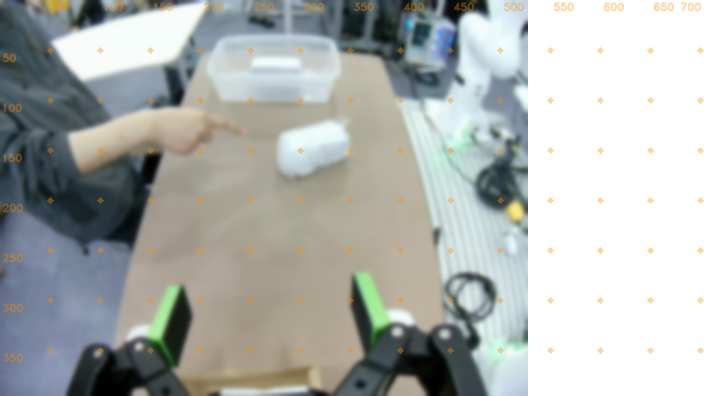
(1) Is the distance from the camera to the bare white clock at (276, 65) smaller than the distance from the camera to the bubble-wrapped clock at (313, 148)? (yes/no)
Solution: No
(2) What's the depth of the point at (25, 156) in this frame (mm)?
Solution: 397 millimeters
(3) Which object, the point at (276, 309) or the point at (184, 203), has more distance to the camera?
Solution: The point at (184, 203)
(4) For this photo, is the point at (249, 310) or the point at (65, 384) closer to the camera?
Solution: The point at (249, 310)
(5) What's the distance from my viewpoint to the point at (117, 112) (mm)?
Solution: 2197 millimeters
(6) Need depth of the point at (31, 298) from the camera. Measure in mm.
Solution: 1370 millimeters
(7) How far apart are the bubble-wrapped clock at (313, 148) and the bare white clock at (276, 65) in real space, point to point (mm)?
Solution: 305 millimeters
